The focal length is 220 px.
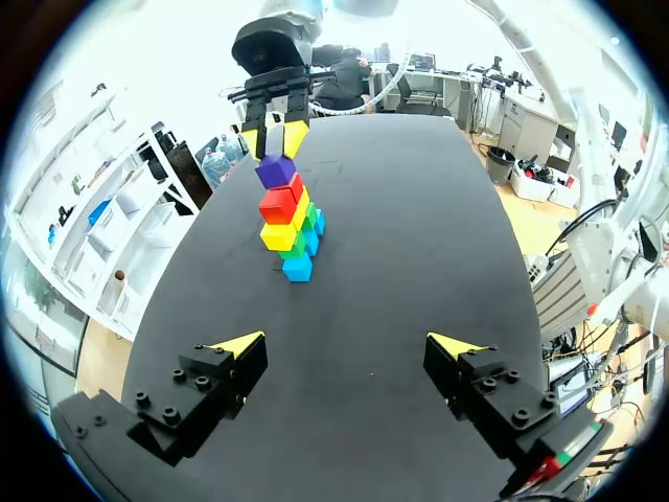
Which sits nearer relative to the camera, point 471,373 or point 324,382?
point 471,373

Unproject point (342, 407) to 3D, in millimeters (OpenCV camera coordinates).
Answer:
(-2, 165, 199)

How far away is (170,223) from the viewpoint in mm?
1276

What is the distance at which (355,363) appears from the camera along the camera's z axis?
228 millimetres

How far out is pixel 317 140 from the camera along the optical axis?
587 millimetres

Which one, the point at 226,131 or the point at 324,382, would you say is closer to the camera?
the point at 324,382

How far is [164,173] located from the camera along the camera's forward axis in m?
1.164

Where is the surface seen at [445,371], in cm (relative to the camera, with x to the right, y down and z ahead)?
(4.4, 5.0, 7.9)

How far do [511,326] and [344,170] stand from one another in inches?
16.94

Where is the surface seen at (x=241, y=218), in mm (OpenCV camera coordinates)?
(-211, -78, 415)

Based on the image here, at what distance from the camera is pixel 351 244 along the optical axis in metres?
0.333

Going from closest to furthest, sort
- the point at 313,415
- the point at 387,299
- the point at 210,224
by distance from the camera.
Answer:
the point at 313,415 → the point at 387,299 → the point at 210,224

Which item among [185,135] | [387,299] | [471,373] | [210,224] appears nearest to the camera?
[471,373]

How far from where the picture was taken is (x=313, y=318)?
269mm

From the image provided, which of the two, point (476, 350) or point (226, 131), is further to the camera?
point (226, 131)

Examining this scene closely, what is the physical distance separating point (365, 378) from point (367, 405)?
0.106 feet

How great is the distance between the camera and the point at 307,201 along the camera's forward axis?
303mm

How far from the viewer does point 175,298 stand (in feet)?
1.035

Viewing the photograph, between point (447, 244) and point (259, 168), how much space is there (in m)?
0.276

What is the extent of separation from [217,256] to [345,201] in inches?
10.19

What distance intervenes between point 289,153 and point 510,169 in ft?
6.424

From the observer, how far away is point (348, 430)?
18.1 centimetres

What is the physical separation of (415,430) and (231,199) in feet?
1.829
